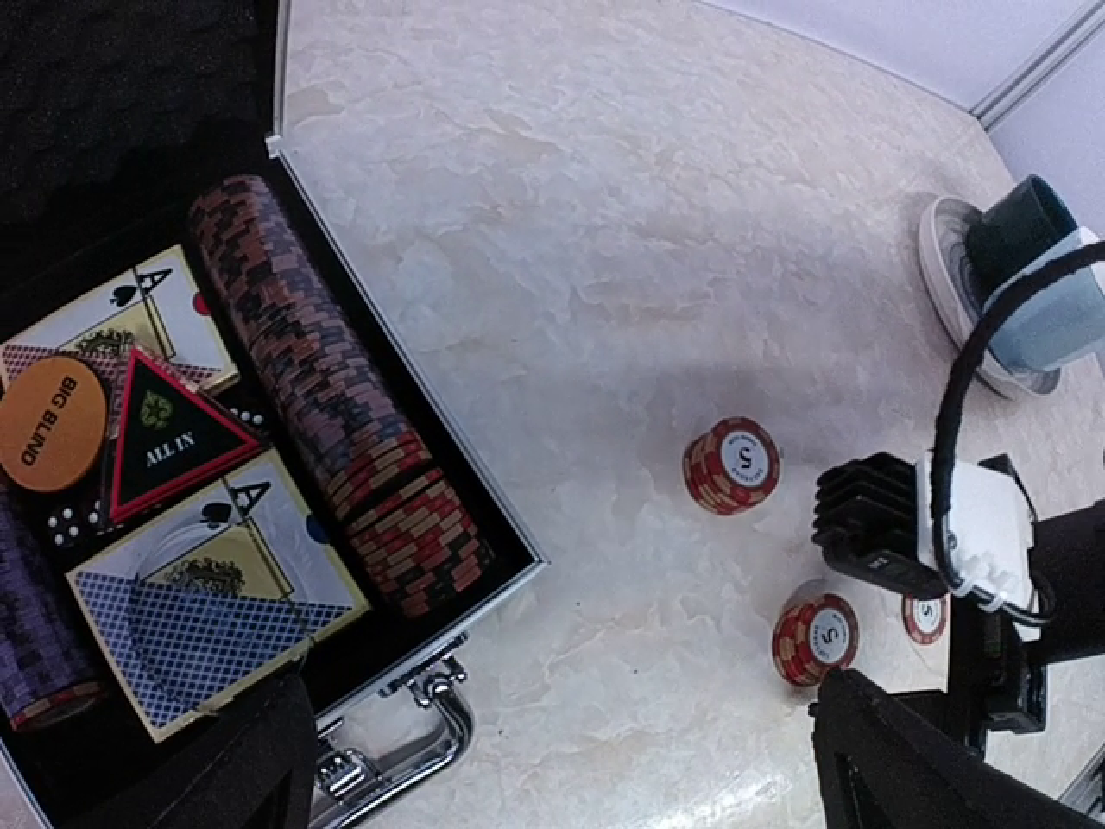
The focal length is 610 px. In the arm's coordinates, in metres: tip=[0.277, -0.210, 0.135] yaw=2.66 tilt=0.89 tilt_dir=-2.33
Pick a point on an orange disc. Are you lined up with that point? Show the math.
Orange disc: at (56, 405)
Going straight down, the gripper lands at: (459, 686)
Gap right in the picture ~ -0.151 m
Gap up in the picture ~ 0.080 m
Picture right, in the arm's axes = (cos(yaw), sin(yaw)) = (cos(2.66), sin(2.66)) = (-0.886, 0.463)
Picture up, in the arm's axes = (-sin(yaw), cos(yaw)) = (-0.463, -0.886)
Move = gap right * picture right + gap up * picture up = -0.151 * (-0.886, 0.463) + 0.080 * (-0.463, -0.886) = (0.097, -0.141) m
Goal = tip + move = (0.277, -0.210) + (0.097, -0.141) = (0.374, -0.351) m
Length of the move = sqrt(0.097**2 + (-0.141)**2) = 0.171 m
Lined up (within 0.02 m)? 0.171 >= 0.02, so no
